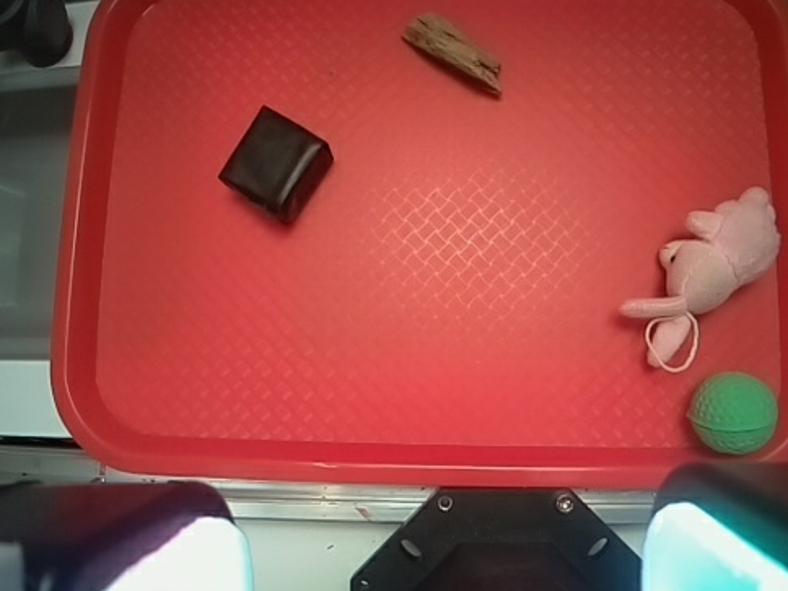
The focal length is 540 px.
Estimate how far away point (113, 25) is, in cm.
29.6
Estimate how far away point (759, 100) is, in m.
0.299
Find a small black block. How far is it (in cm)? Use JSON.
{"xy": [279, 165], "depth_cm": 27.7}
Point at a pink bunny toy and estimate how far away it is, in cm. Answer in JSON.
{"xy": [717, 262], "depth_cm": 26.8}
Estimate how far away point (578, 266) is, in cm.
29.3
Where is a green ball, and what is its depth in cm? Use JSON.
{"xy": [733, 414], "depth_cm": 26.0}
